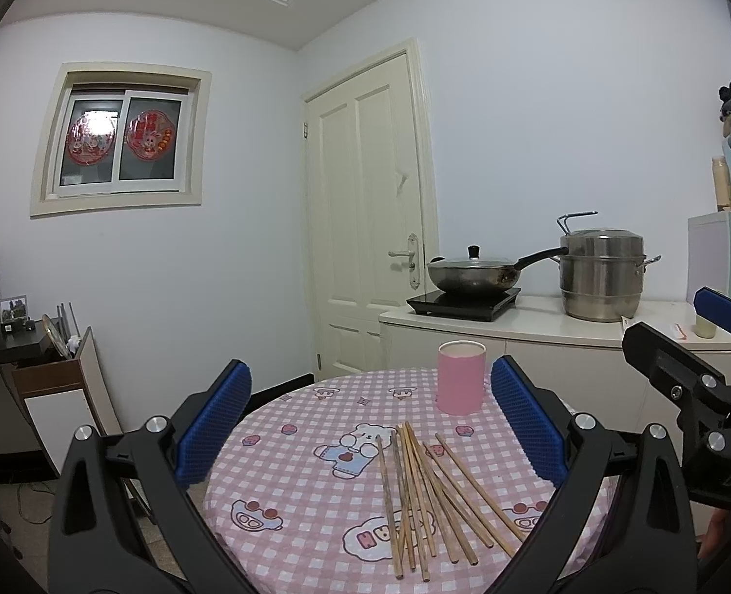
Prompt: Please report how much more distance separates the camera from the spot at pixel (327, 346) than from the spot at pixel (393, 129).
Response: About 52 cm

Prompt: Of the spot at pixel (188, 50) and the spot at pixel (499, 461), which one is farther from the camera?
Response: The spot at pixel (188, 50)

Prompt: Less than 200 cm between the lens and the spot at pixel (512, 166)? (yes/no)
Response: Yes

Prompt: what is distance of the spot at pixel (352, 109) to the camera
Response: About 125 cm

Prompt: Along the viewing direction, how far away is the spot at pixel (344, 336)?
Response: About 155 cm

